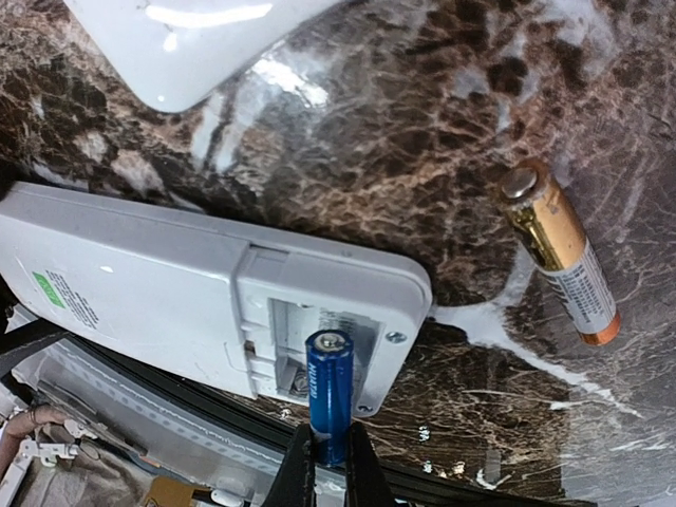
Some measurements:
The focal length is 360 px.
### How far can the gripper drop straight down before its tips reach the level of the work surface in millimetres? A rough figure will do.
20mm

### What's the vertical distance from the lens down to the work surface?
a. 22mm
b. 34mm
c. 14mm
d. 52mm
d. 52mm

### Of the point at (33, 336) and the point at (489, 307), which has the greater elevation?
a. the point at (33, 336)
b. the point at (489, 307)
a. the point at (33, 336)

